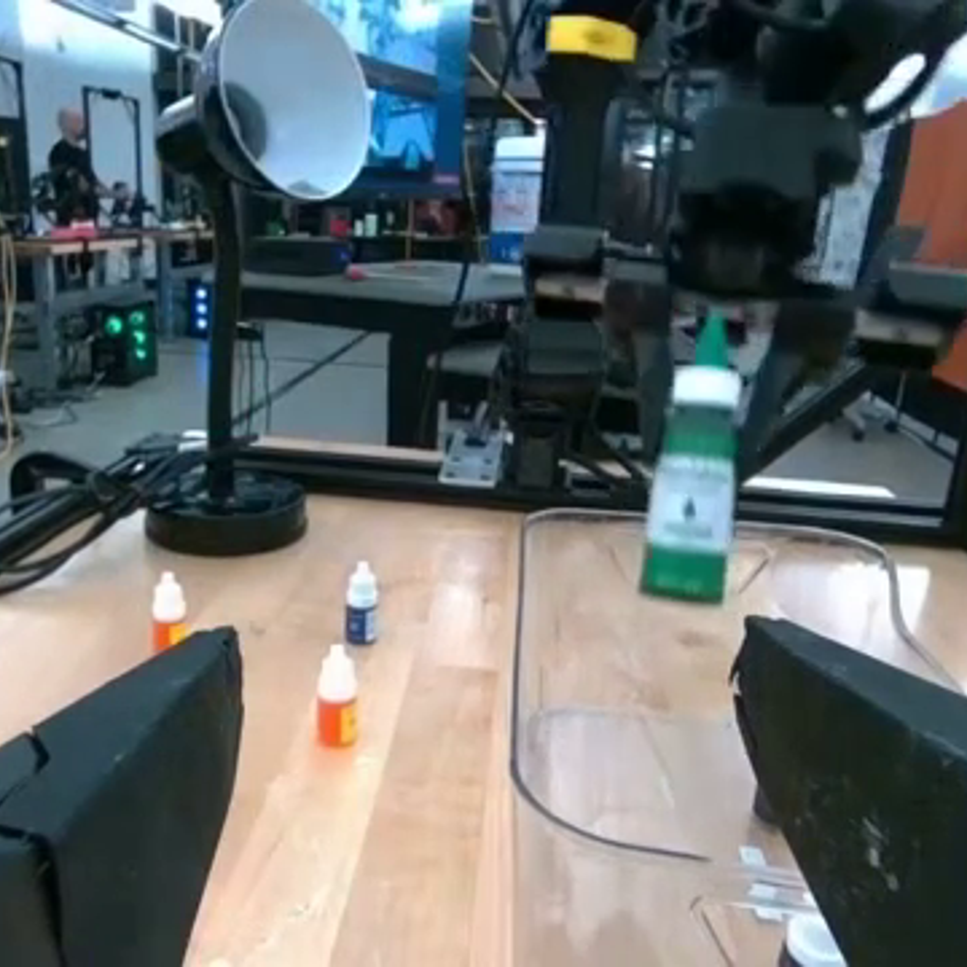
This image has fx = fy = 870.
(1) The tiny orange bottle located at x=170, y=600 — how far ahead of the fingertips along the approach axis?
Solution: 13.4 inches from the fingertips.
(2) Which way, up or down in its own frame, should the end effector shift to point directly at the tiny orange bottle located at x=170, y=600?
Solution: You'd move down.
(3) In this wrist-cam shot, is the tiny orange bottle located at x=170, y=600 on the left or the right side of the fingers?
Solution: Left, judging by the image.
